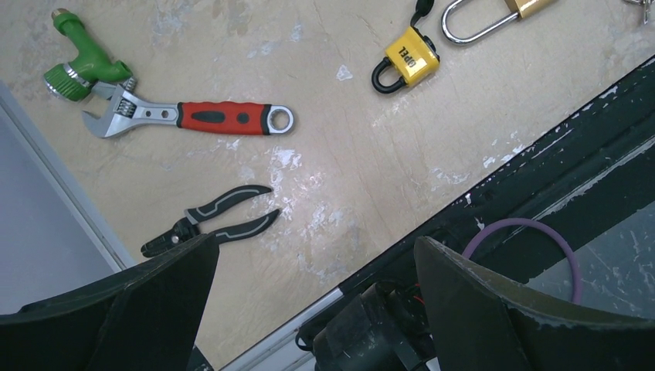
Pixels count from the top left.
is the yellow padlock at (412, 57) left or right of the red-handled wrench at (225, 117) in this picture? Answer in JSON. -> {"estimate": "right"}
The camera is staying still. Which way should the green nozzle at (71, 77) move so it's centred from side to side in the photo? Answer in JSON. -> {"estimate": "right"}
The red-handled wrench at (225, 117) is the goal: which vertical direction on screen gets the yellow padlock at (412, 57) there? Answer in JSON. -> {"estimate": "down"}
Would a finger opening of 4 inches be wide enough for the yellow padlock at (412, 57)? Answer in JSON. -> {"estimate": true}
